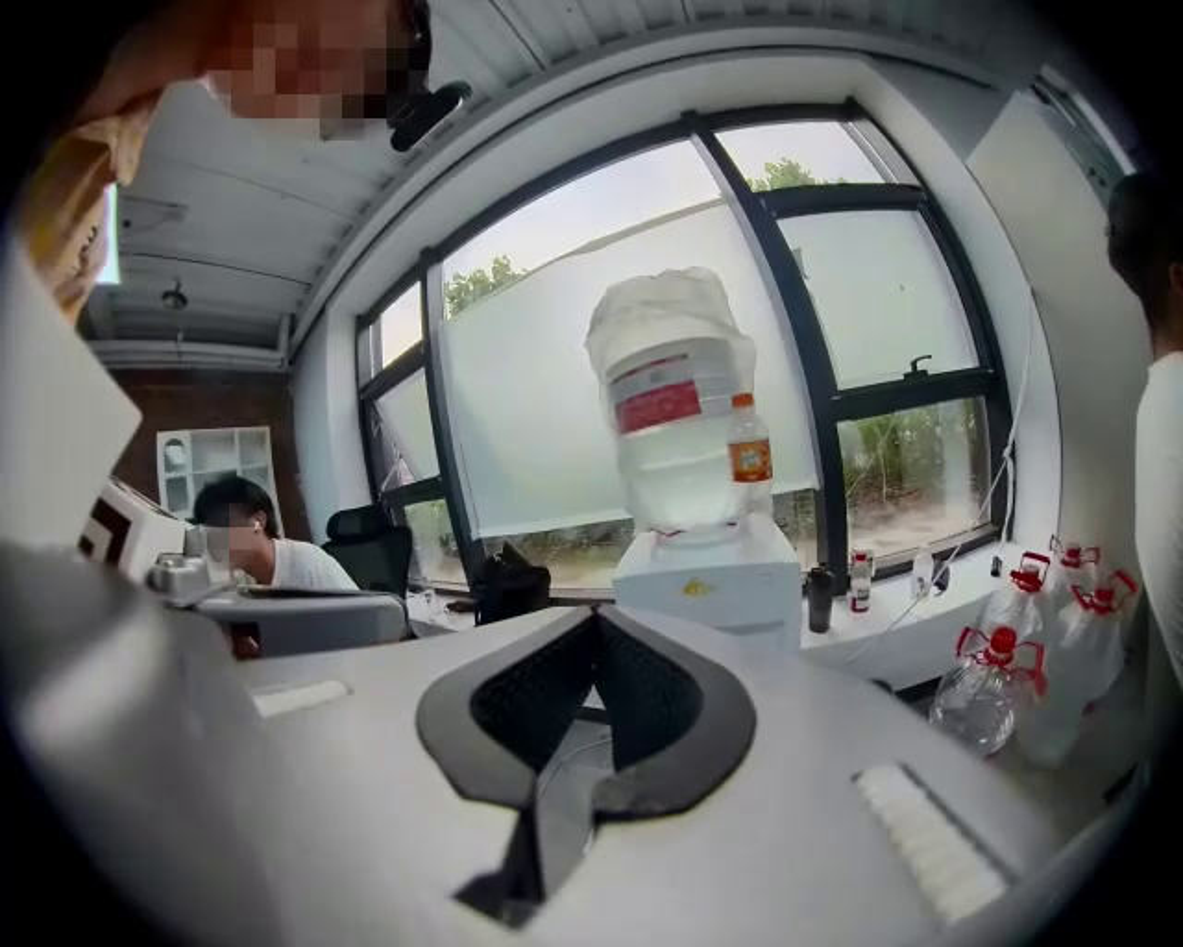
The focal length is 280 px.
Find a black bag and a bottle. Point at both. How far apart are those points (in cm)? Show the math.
Black bag: at (511, 587), depth ≈ 106.6 cm
Bottle: at (749, 444), depth ≈ 34.7 cm
Offset across the image ≈ 76.2 cm
Depth offset = 106.6 - 34.7 = 71.9 cm
Distance = √(offset across the image² + depth offset²) = √(76.2² + 71.9²) = 104.8 cm
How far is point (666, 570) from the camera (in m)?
0.406
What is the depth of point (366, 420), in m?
1.676
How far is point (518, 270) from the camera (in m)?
1.215
